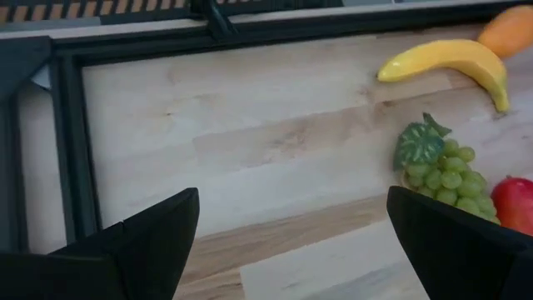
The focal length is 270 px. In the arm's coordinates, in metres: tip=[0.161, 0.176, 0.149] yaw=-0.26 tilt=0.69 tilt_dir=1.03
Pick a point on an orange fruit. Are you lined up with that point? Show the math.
Orange fruit: at (505, 37)
Where the gripper would land if lowered vertically: (242, 223)
Offset right in the image ≈ 0.336 m
Offset up in the image ≈ 0.239 m
Image right, in the arm's axes = (cos(yaw), sin(yaw)) = (cos(-0.26), sin(-0.26)) = (0.966, -0.257)
Image up, in the arm's axes = (-sin(yaw), cos(yaw)) = (0.257, 0.966)
Move = offset right × image right + offset up × image up = 0.336 × (0.966, -0.257) + 0.239 × (0.257, 0.966) = (0.386, 0.145) m
Target = tip + move = (0.161, 0.176) + (0.386, 0.145) = (0.547, 0.321) m
Distance to move = √(0.386² + 0.145²) = 0.412 m
Lined up (within 0.02 m)? 0.412 ≥ 0.02, so no
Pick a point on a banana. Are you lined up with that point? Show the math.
Banana: at (463, 55)
Where the gripper would land if lowered vertically: (242, 223)
Offset right in the image ≈ 0.269 m
Offset up in the image ≈ 0.206 m
Image right, in the arm's axes = (cos(yaw), sin(yaw)) = (cos(-0.26), sin(-0.26)) = (0.966, -0.257)
Image up, in the arm's axes = (-sin(yaw), cos(yaw)) = (0.257, 0.966)
Move = offset right × image right + offset up × image up = 0.269 × (0.966, -0.257) + 0.206 × (0.257, 0.966) = (0.313, 0.130) m
Target = tip + move = (0.161, 0.176) + (0.313, 0.130) = (0.474, 0.306) m
Distance to move = √(0.313² + 0.130²) = 0.339 m
Lined up (within 0.02 m)? 0.339 ≥ 0.02, so no
